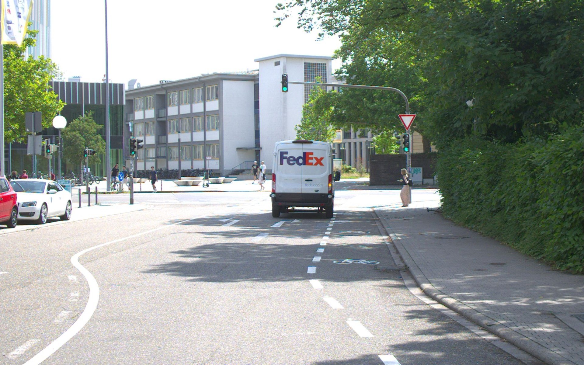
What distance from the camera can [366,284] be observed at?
14169 millimetres

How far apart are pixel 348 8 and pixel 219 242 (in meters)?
12.9

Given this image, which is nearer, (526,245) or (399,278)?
(399,278)

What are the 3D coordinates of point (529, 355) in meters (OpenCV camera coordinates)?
(1.99, 1.46, 8.66)

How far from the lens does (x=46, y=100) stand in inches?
1925

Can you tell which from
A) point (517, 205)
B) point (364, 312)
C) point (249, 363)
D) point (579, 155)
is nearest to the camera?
point (249, 363)

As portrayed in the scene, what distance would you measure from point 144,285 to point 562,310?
18.5 ft

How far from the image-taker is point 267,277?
14.9 meters

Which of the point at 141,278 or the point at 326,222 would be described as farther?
the point at 326,222

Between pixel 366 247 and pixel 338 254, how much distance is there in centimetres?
204

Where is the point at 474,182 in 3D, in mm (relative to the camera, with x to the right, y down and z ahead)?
(5000, 94, 28280)

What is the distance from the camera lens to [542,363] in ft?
27.4

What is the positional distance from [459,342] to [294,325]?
71.6 inches

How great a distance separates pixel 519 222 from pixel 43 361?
543 inches

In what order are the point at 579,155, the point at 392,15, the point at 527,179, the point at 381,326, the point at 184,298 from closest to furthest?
the point at 381,326, the point at 184,298, the point at 579,155, the point at 527,179, the point at 392,15

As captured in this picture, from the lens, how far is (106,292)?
13138 millimetres

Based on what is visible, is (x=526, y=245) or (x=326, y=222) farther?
(x=326, y=222)

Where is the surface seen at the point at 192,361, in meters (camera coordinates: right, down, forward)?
(-0.78, 1.45, 8.33)

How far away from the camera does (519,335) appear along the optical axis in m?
9.38

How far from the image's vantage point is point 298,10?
120 ft

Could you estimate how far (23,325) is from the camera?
403 inches

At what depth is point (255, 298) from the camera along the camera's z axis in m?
12.4

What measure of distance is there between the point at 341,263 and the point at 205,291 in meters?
4.59
